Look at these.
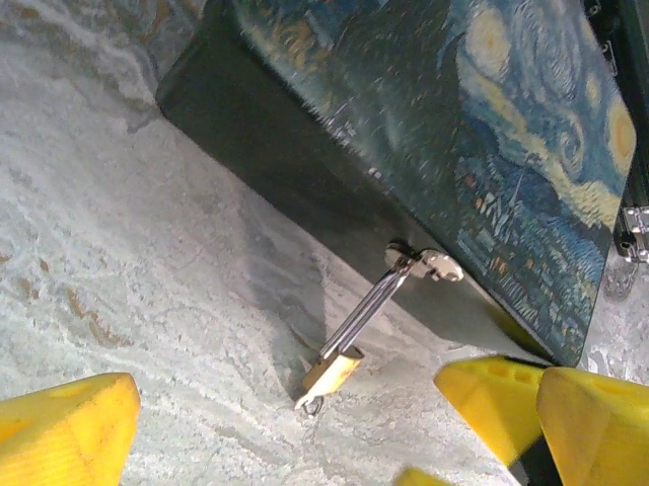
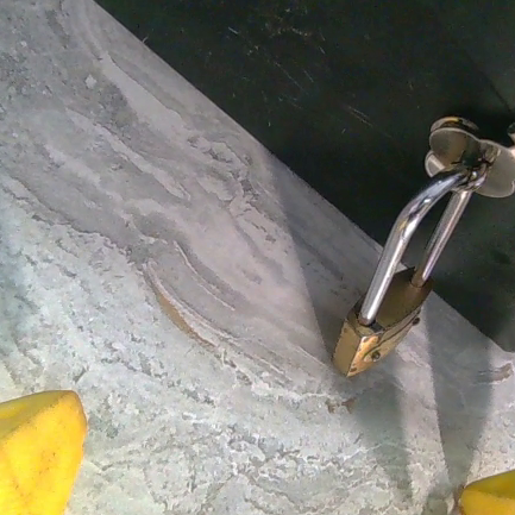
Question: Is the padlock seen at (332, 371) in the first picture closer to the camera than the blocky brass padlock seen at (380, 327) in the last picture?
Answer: No

